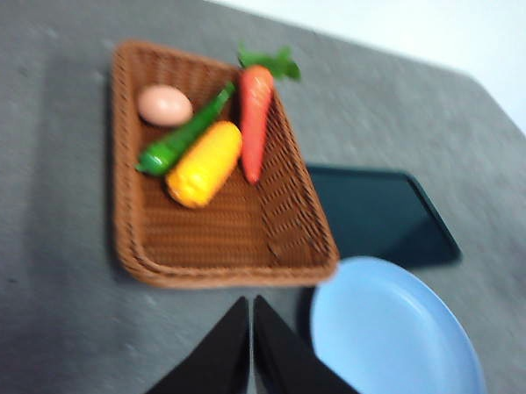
the green pepper at (179, 141) or the brown wicker basket at (174, 232) nearest fingertips - The brown wicker basket.
the orange-yellow corn at (202, 163) left or right of hand - Left.
gripper approach distance the orange-yellow corn at (202, 163) - 10 inches.
the carrot at (255, 118) fingertip range - 14 inches.
